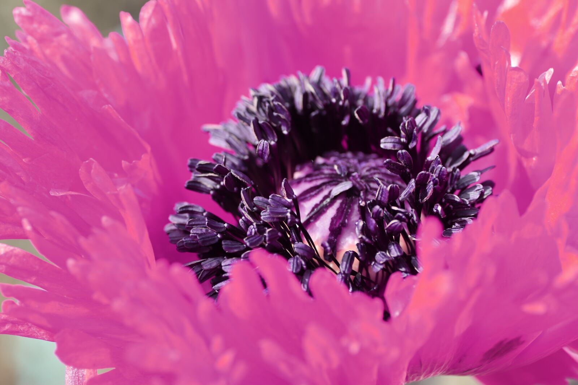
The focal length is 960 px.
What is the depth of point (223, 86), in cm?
16.1
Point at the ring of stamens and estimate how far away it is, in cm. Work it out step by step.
Pixel: (329, 182)
Endpoints: (177, 205), (491, 150)
Size in pixels = √((491 − 177)² + (205 − 150)²) = 319 px
Physical size ≈ 4.8 cm
Distance from the camera = focal length × physical size ÷ size in pixels = 960 × 4.8 ÷ 319 = 14.4 cm
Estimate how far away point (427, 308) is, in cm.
10.0
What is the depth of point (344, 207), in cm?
14.0
